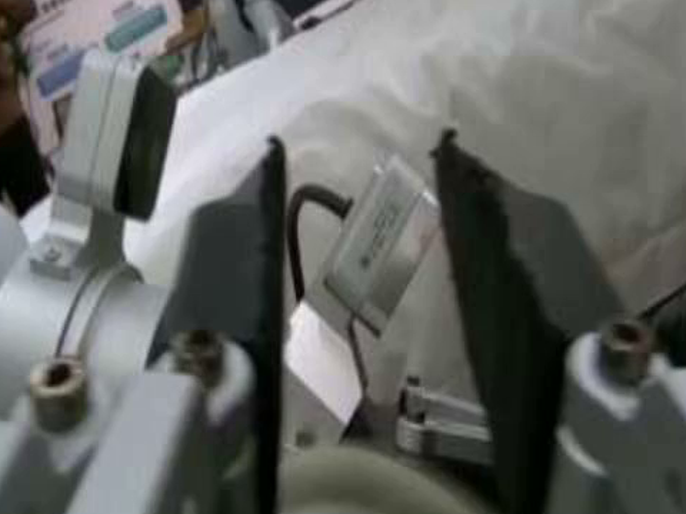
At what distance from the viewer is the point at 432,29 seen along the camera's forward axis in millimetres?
613

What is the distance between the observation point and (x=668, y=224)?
566mm

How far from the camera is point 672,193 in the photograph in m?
0.562

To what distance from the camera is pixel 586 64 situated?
0.557 metres

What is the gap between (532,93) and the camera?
1.819 feet

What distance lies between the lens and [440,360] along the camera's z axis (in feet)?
1.851

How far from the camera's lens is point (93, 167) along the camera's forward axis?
24.9 cm
